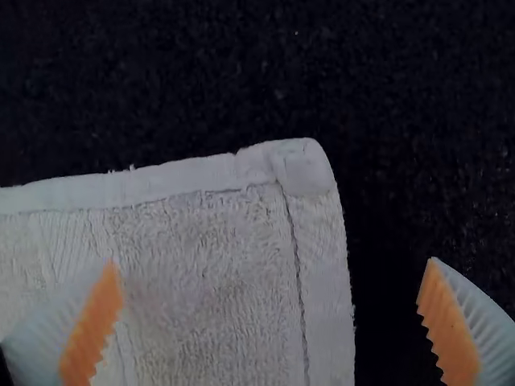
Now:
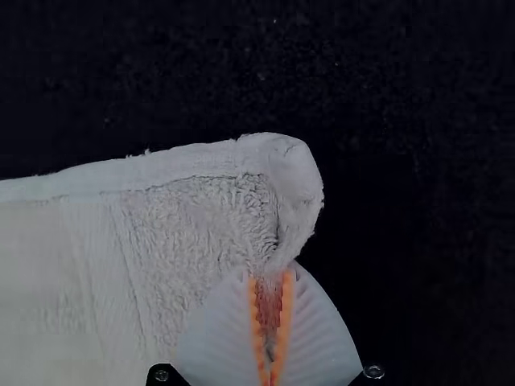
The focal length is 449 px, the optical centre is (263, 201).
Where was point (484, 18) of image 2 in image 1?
out of view
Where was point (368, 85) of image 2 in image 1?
[396, 111]
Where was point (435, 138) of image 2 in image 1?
[463, 171]
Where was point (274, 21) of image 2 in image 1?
[296, 33]
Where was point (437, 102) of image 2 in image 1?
[466, 132]
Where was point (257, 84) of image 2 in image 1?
[274, 103]
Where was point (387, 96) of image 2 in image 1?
[416, 124]
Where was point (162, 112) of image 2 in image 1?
[161, 129]
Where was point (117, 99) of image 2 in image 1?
[109, 111]
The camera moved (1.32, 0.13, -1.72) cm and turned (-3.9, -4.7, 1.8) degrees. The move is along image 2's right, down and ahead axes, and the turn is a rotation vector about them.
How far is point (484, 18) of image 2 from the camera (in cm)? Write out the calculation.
Same point in image 1: out of view, so can't triangulate
Estimated depth ≈ 11.5 cm
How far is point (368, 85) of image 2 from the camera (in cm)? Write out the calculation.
Same point in image 1: (396, 111)
Lens distortion: too large to triangulate
Estimated depth ≈ 12.6 cm
